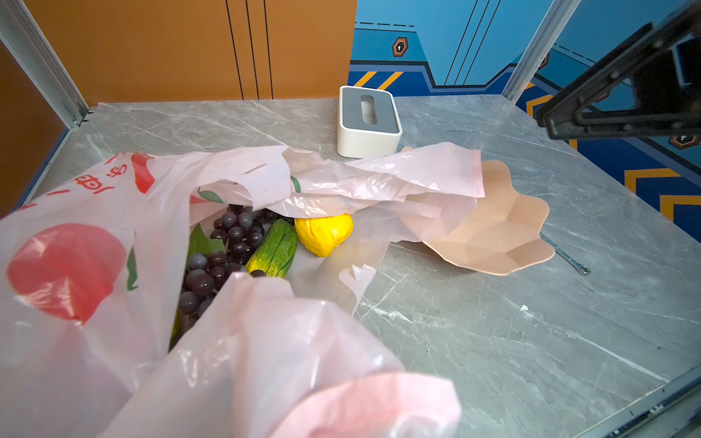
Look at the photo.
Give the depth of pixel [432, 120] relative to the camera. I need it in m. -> approximately 0.651 m
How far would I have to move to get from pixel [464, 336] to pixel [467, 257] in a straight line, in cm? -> approximately 10.7 cm
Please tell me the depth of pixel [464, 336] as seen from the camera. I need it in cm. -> approximately 31.2 cm
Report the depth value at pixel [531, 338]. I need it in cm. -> approximately 32.2 cm
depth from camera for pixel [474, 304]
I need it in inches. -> approximately 13.4 in
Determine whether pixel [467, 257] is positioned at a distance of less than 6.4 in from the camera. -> no
